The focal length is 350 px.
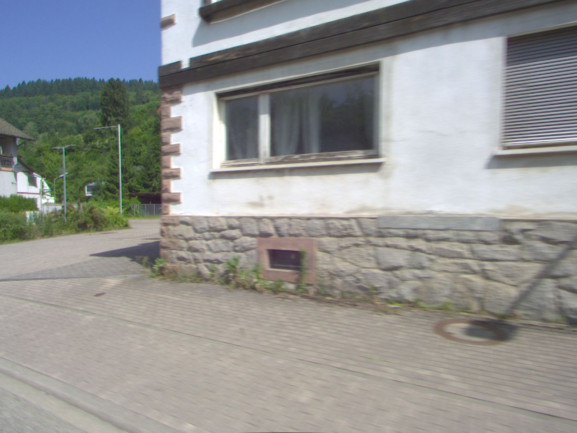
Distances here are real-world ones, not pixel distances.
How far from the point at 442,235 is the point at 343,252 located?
1373mm

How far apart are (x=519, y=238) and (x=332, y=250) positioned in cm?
237

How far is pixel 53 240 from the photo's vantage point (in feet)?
52.4

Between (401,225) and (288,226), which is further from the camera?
(288,226)

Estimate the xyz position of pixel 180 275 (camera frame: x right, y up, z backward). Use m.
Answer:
(-2.07, -1.08, -6.68)

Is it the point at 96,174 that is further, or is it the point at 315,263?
the point at 96,174

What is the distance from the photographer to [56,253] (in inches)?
463

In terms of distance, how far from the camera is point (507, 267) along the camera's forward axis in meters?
4.37

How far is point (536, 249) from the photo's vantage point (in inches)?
167

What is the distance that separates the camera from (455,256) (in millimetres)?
4626

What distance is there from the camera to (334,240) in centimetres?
537

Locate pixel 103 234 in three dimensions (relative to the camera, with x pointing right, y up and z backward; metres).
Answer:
(-9.55, -0.90, -18.03)

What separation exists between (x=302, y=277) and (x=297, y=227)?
0.76 meters

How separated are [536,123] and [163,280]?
6.30 metres

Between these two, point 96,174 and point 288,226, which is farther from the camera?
point 96,174

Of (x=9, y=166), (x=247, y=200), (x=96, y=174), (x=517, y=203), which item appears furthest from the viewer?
(x=96, y=174)

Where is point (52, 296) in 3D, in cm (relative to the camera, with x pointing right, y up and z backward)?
(-425, -138, -625)

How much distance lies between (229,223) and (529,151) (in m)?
4.43

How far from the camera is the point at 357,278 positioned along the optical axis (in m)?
5.19

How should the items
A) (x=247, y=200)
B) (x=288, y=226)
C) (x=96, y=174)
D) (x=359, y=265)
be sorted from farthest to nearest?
(x=96, y=174)
(x=247, y=200)
(x=288, y=226)
(x=359, y=265)

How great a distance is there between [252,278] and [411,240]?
2662 mm

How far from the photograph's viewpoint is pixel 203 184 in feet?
21.6

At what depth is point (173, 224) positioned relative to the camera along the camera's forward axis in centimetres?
683
